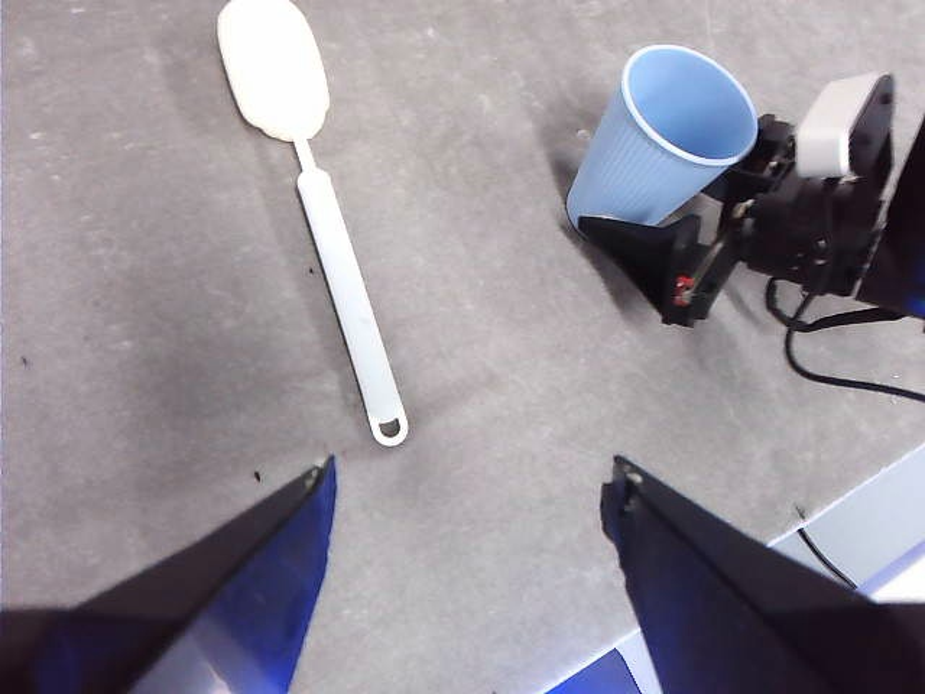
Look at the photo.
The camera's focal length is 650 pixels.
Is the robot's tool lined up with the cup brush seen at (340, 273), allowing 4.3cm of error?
no
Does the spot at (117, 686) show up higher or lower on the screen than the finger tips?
lower
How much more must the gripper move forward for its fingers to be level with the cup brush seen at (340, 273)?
25.2cm
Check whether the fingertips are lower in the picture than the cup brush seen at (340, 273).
yes
